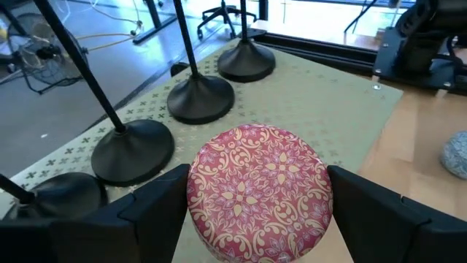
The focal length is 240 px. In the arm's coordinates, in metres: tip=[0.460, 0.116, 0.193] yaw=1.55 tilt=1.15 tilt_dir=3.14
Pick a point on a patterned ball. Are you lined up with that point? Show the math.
Patterned ball: at (257, 185)
Spot straight below the gripper: (257, 175)
Offset right in the image ≈ -0.002 m
Offset up in the image ≈ -0.011 m
Image right, in the arm's axes = (cos(yaw), sin(yaw)) = (cos(1.55), sin(1.55)) = (0.021, 1.000)
Image up, in the arm's axes = (-sin(yaw), cos(yaw)) = (-1.000, 0.021)
Move = offset right · image right + offset up · image up = -0.002 · (0.021, 1.000) + (-0.011) · (-1.000, 0.021) = (0.011, -0.002) m
Target = tip + move = (0.460, 0.116) + (0.011, -0.002) = (0.471, 0.114) m
Distance to move = √(0.011² + (-0.002)²) = 0.011 m
Lined up (within 0.02 m)? 0.011 < 0.02, so yes
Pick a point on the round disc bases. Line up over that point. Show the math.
Round disc bases: at (133, 149)
Spot straight below the gripper: (257, 175)
Offset right in the image ≈ -0.092 m
Offset up in the image ≈ 0.057 m
Image right, in the arm's axes = (cos(yaw), sin(yaw)) = (cos(1.55), sin(1.55)) = (0.021, 1.000)
Image up, in the arm's axes = (-sin(yaw), cos(yaw)) = (-1.000, 0.021)
Move = offset right · image right + offset up · image up = -0.092 · (0.021, 1.000) + 0.057 · (-1.000, 0.021) = (-0.059, -0.091) m
Target = tip + move = (0.460, 0.116) + (-0.059, -0.091) = (0.401, 0.025) m
Distance to move = √((-0.059)² + (-0.091)²) = 0.108 m
Lined up to begin with (within 0.02 m)? 0.108 ≥ 0.02, so no
